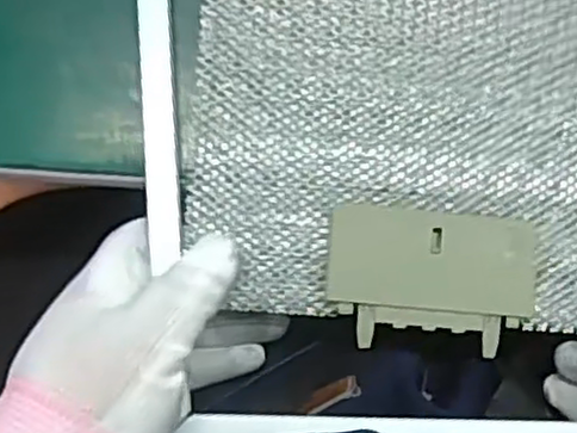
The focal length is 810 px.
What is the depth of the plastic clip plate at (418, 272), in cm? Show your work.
Edges: (324, 280), (537, 280)
Physical size ≈ 8.7 cm
Size in the image = 537 − 324 = 213 px
Distance from the camera = focal length × physical size / size in the image = 810 × 8.7 / 213 = 33.1 cm
